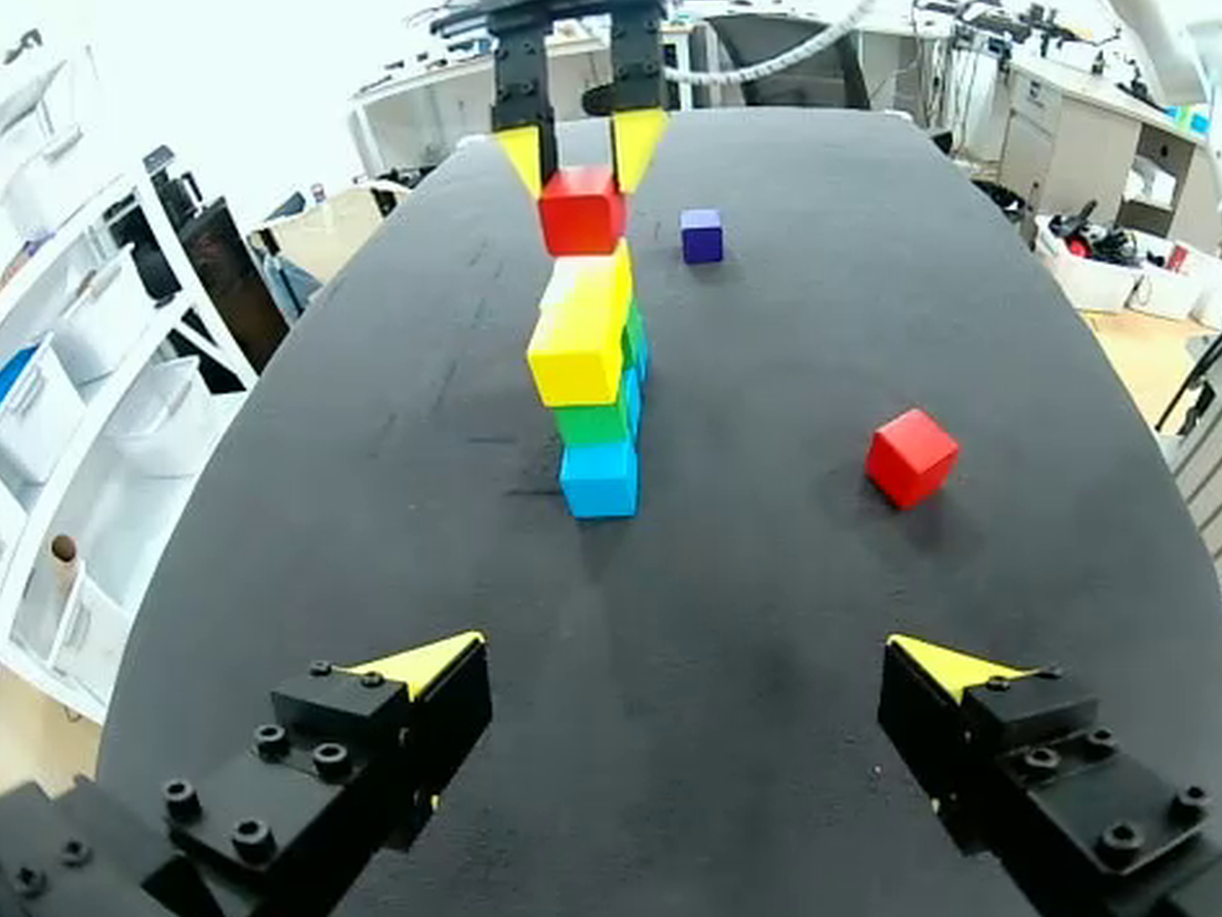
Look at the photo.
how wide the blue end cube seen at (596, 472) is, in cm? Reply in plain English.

The real width of the blue end cube seen at (596, 472) is roughly 3.5 cm.

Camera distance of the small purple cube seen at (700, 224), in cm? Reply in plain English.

In camera coordinates, the small purple cube seen at (700, 224) has a depth of 38.0 cm.

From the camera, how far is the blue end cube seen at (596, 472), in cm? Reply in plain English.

Seen from the camera, the blue end cube seen at (596, 472) lies at a depth of 23.7 cm.

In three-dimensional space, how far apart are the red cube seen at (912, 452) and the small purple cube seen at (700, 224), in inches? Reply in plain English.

A straight line from the red cube seen at (912, 452) to the small purple cube seen at (700, 224) would be 9.5 in long.

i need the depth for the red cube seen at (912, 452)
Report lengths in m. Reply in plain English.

In camera coordinates, the red cube seen at (912, 452) has a depth of 0.232 m.

